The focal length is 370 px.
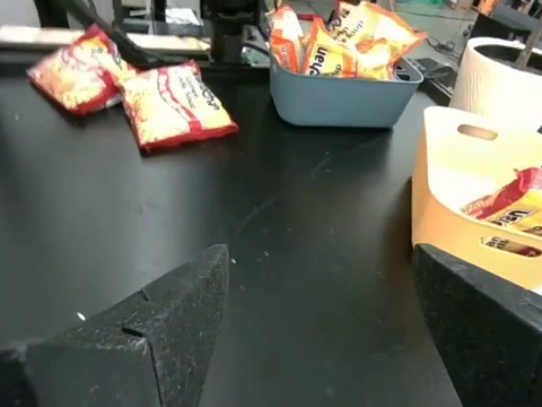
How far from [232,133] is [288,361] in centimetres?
30.0

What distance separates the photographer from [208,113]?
446 millimetres

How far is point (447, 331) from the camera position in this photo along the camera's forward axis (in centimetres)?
8.5

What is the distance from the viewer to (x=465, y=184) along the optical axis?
43.4cm

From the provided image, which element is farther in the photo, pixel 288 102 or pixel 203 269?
pixel 288 102

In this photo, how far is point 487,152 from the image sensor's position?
42.6 cm

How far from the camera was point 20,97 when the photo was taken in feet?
1.60

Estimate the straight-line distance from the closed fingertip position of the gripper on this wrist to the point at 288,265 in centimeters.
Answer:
21.9

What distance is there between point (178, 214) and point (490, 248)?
275 millimetres

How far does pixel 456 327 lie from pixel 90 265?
291mm

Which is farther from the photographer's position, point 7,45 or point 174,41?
point 174,41

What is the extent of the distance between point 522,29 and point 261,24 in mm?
3188

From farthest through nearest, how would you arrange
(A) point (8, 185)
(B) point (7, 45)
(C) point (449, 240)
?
1. (B) point (7, 45)
2. (A) point (8, 185)
3. (C) point (449, 240)

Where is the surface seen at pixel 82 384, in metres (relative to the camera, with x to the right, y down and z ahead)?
(-0.022, 0.021, 0.045)

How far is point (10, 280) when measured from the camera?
286 mm

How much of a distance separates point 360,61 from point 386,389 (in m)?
0.35

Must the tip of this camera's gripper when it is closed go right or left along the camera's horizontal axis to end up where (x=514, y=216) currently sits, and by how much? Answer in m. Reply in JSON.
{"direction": "right", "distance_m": 0.154}

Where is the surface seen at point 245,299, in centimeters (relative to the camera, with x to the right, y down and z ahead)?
(-2.0, 7.5, 29.4)

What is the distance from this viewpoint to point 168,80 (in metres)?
0.46

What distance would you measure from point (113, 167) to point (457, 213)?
1.105ft

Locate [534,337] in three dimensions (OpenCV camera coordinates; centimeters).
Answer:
(4.4, 2.2, 5.8)

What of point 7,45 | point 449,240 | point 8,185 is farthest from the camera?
point 7,45

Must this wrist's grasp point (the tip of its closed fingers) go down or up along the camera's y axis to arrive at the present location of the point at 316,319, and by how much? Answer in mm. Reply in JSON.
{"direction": "down", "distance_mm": 71}

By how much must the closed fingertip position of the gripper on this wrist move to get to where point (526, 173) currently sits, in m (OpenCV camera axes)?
(0.147, -0.038, 0.117)

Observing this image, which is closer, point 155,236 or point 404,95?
point 155,236

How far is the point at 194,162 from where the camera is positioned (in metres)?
0.42

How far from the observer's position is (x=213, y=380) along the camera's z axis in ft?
0.80
